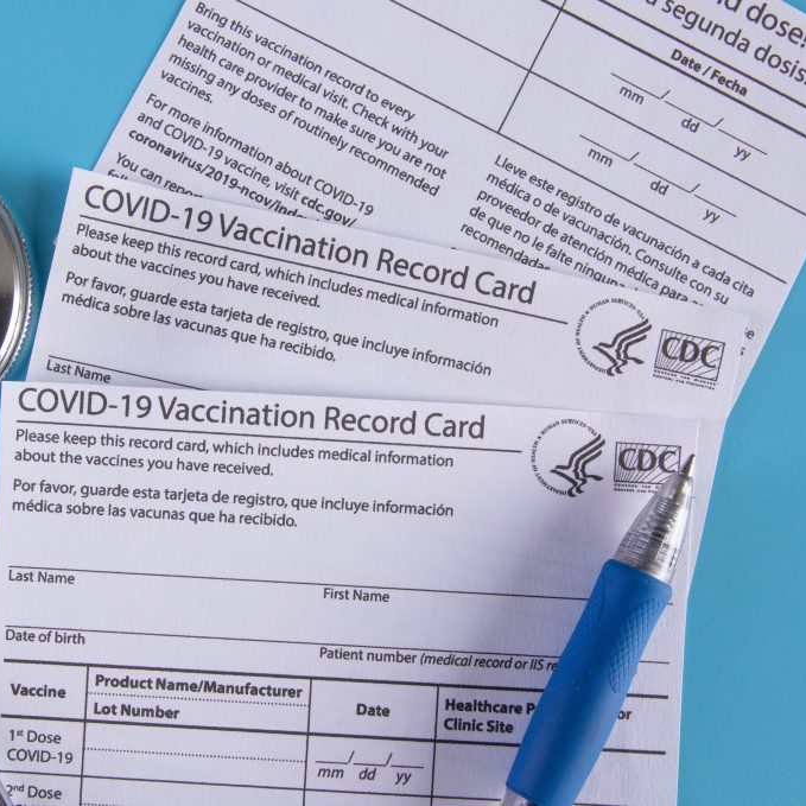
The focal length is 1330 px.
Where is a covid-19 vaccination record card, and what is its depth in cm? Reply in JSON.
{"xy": [355, 322], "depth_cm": 19.9}
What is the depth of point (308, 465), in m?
0.197
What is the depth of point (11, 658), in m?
0.197
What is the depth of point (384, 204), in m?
0.201
